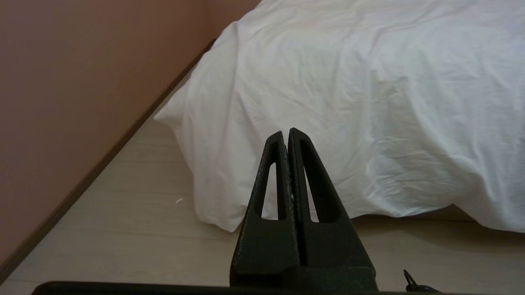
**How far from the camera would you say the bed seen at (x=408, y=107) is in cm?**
Approximately 57.0 centimeters.

